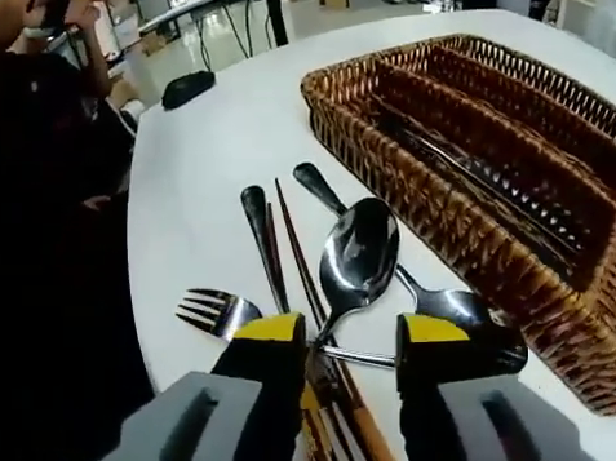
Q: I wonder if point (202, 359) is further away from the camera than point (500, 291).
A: Yes
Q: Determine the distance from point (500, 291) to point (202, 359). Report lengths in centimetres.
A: 16.9
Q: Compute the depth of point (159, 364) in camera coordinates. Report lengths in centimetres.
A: 14.5
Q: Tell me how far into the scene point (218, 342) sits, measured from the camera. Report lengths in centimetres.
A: 14.9
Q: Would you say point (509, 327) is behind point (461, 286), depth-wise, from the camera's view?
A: No
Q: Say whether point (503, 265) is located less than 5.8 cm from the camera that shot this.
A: No
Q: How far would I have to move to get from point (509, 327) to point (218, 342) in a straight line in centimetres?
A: 16.1
